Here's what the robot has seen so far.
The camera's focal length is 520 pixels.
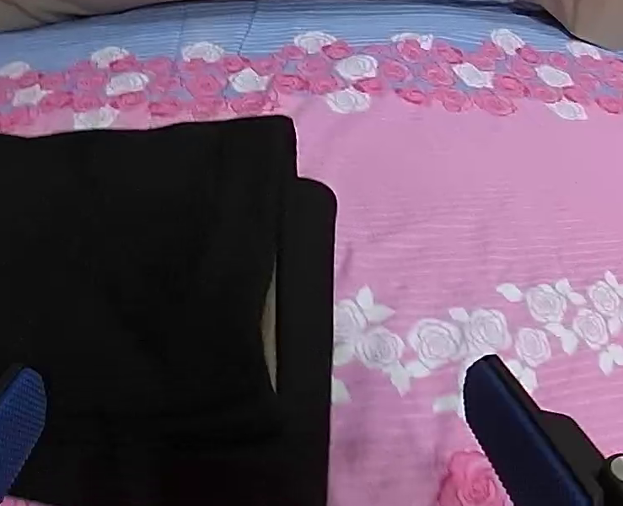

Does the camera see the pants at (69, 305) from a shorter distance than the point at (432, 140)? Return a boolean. true
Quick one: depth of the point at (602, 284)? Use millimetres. 252 mm
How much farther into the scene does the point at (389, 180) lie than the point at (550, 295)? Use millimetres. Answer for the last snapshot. 63 mm
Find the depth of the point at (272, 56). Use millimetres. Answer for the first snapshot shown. 411 mm
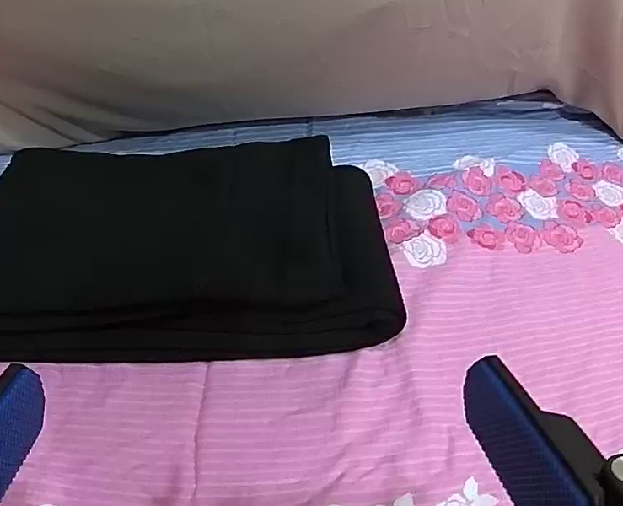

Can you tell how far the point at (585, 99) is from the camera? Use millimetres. 462 mm
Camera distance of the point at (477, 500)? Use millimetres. 225 mm
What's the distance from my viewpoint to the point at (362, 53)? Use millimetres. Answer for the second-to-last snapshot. 415 mm
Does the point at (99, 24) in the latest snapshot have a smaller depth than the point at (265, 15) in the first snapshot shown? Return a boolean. true
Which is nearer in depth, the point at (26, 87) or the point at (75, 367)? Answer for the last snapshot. the point at (75, 367)
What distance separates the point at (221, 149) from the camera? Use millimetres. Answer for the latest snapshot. 400 mm
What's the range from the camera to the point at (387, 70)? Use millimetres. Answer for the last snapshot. 414 mm
